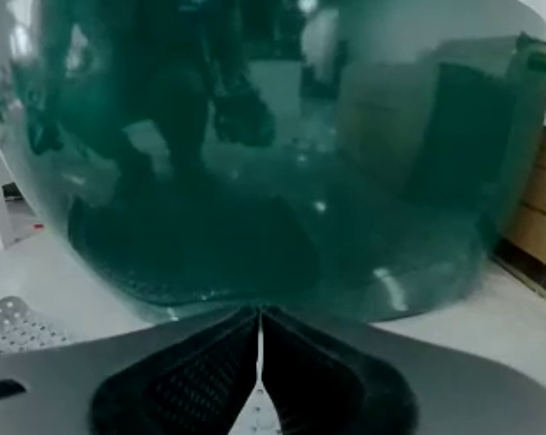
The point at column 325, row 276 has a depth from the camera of 37.7 cm.
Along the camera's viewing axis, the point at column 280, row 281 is 37.3 cm out.
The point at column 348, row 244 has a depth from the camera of 35.2 cm.
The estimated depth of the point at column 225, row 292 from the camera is 37.9 cm.
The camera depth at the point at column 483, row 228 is 39.0 cm.
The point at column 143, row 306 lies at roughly 42.3 cm from the camera.
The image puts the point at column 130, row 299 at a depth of 42.0 cm.
